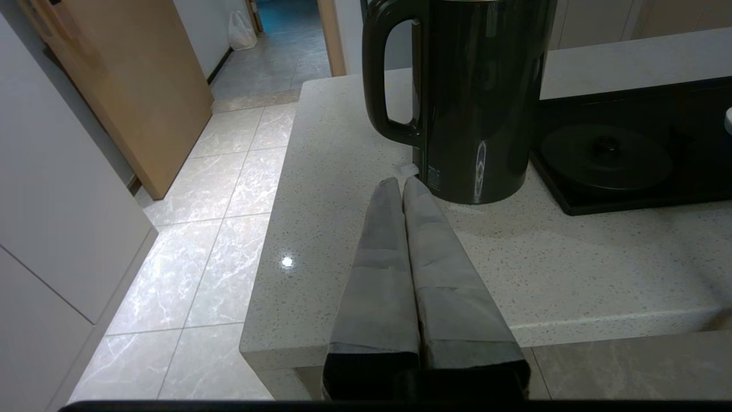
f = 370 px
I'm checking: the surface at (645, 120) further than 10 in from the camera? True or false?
true
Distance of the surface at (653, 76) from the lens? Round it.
25 in
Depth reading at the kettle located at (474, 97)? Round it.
15 in
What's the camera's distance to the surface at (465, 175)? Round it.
17 in
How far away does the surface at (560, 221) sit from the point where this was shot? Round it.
17 in
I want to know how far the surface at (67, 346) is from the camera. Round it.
51 in
